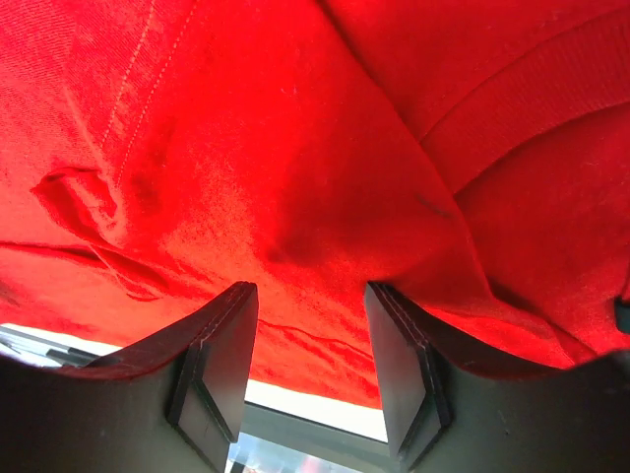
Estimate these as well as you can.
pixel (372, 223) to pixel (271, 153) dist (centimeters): 3.7
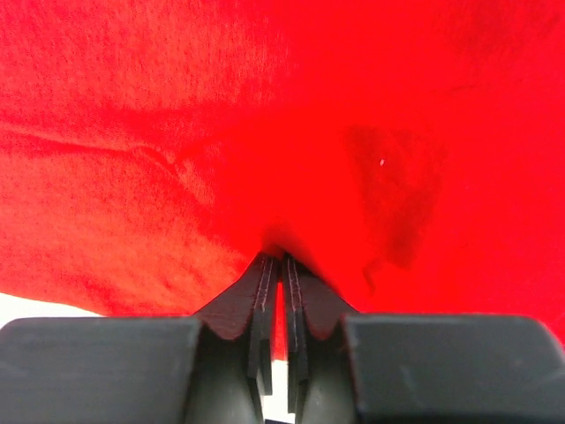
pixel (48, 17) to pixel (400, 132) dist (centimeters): 11.0
